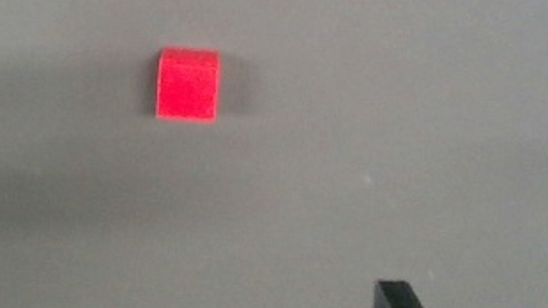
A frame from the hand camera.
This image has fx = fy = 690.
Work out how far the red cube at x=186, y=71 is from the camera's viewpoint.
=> Looks like 42.0 cm.
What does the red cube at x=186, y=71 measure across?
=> I'd say 3.8 cm.
